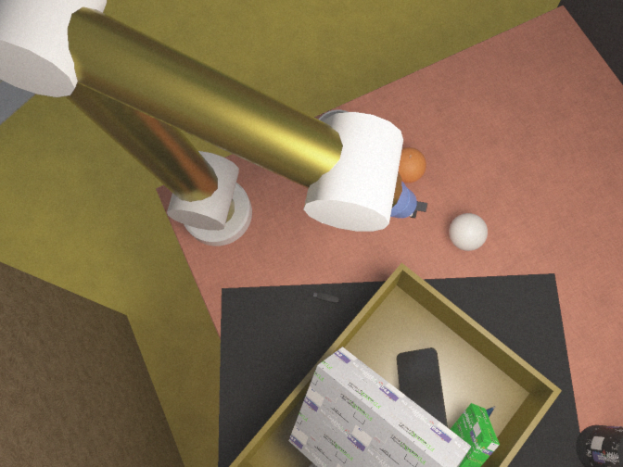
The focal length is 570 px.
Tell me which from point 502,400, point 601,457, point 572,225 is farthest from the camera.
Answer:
point 572,225

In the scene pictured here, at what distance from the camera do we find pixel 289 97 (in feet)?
6.196

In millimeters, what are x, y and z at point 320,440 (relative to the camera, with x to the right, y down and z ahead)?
(13, 297, 812)

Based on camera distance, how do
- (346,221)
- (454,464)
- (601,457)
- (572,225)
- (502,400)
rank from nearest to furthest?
(346,221) → (454,464) → (601,457) → (502,400) → (572,225)

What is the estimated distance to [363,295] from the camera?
999 millimetres

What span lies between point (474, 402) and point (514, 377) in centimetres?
7.9

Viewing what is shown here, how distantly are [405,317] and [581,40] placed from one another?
0.677 meters

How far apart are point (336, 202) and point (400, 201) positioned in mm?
154

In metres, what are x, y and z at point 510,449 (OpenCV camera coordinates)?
(0.286, 0.311, 0.802)

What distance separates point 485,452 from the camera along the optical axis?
804mm

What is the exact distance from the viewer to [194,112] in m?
0.567

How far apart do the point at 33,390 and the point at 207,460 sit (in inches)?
27.64

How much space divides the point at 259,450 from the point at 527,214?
626mm

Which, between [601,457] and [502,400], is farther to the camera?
[502,400]

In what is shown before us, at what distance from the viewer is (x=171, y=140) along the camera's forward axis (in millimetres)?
758

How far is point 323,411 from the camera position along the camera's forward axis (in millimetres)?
792

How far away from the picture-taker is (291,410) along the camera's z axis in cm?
94.6

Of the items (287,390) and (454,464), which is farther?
(287,390)

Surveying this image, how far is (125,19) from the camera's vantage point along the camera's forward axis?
2.019m

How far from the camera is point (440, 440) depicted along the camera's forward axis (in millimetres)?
718

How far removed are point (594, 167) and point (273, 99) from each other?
72.6 cm

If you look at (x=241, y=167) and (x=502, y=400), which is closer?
(x=502, y=400)

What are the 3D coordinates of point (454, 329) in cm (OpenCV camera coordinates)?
(24.2, 16.2, 94.9)
